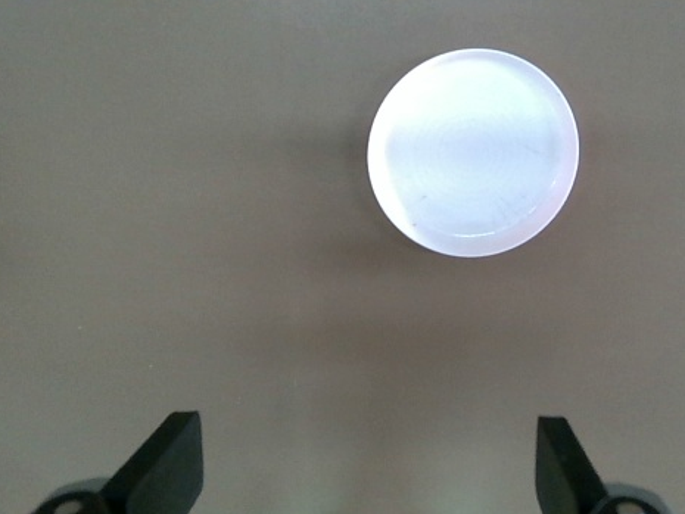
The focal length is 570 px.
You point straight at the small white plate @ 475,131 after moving 7.1 centimeters to the right and 9.9 centimeters up.
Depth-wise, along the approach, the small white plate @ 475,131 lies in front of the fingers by 35.9 centimeters.
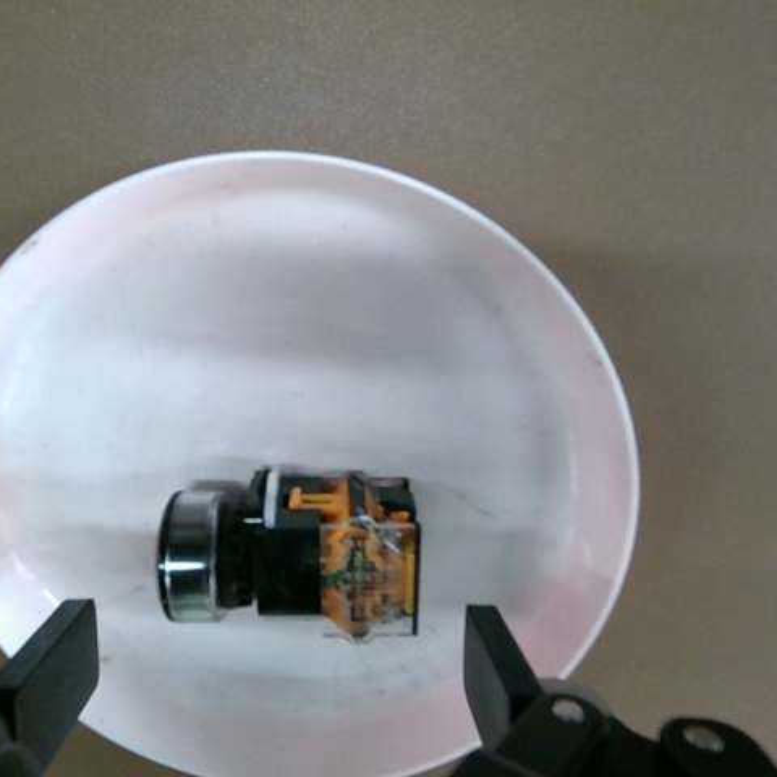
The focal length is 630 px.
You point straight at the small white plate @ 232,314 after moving 1.4 centimeters to the left and 7.9 centimeters up.
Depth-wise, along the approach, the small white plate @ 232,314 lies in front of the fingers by 1.1 centimeters.
